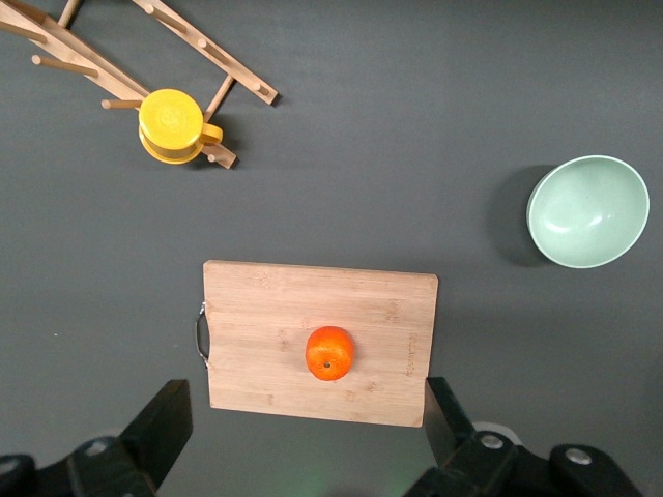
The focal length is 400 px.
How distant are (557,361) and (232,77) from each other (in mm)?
596

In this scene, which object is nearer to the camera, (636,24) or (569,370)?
(636,24)

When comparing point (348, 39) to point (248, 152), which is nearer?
point (348, 39)

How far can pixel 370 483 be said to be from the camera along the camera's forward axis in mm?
646

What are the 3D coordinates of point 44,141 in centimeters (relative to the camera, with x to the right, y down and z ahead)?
(-41.2, -15.8, 56.4)

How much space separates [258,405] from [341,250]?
28.0 centimetres

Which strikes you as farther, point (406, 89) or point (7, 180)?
point (7, 180)

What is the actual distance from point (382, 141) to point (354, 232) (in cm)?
12.7

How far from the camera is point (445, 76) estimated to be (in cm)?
49.9

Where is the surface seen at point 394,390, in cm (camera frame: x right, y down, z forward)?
(8.8, 20.5, 59.4)

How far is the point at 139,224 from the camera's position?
0.579 m

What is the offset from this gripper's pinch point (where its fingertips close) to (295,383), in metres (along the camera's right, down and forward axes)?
(-0.048, 0.136, 0.443)

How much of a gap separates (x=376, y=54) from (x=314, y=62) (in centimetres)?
7.9

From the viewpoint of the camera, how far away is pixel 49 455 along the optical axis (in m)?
0.692

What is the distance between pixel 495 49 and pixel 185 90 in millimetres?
398

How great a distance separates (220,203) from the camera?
22.12 inches

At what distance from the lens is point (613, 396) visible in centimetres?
57.7

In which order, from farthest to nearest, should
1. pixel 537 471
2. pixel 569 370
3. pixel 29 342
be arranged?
1. pixel 29 342
2. pixel 569 370
3. pixel 537 471

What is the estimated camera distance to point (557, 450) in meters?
0.100

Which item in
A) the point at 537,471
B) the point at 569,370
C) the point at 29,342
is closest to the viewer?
the point at 537,471

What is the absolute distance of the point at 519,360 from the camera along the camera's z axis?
0.578 m

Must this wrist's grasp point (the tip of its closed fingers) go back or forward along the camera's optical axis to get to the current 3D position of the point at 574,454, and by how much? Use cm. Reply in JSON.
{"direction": "back", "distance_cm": 6.7}

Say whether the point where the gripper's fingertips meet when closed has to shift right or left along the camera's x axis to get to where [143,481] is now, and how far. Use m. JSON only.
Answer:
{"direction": "left", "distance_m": 0.030}

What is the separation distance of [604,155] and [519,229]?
0.135 metres

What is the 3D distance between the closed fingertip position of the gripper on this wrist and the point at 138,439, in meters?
0.068

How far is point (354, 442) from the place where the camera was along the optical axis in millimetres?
632

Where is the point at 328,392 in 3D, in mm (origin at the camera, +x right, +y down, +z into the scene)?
(-9, 212, 605)
